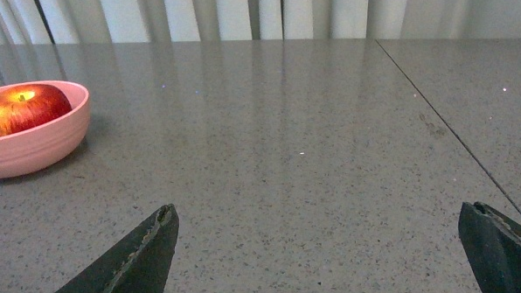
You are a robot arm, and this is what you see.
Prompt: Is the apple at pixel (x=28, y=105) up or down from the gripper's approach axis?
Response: down

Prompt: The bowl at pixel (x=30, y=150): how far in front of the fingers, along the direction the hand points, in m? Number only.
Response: 0.171

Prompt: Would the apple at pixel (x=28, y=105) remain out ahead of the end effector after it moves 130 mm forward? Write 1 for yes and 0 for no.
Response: 1

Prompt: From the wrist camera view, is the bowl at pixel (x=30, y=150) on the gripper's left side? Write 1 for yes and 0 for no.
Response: 1

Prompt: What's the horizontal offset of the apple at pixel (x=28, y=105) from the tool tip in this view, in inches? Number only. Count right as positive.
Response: -9.9

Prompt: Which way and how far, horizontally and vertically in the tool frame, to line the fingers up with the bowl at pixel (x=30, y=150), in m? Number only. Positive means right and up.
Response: (-0.222, -0.090)

